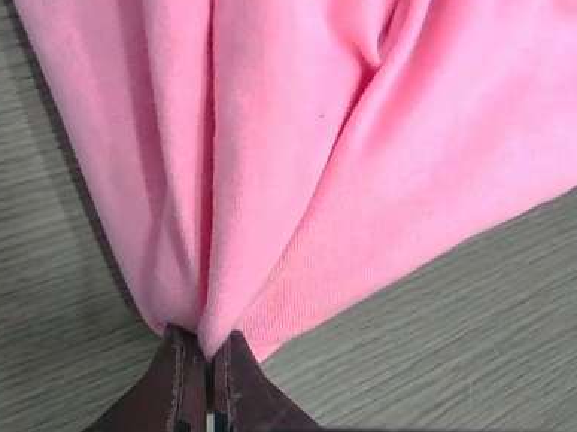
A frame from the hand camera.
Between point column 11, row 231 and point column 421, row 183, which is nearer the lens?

Point column 11, row 231.

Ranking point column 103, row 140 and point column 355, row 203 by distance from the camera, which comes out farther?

Point column 355, row 203.

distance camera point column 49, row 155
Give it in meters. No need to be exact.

0.14 metres.

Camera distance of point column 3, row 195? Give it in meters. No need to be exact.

0.14 metres.

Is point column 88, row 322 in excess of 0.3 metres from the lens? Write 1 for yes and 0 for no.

0

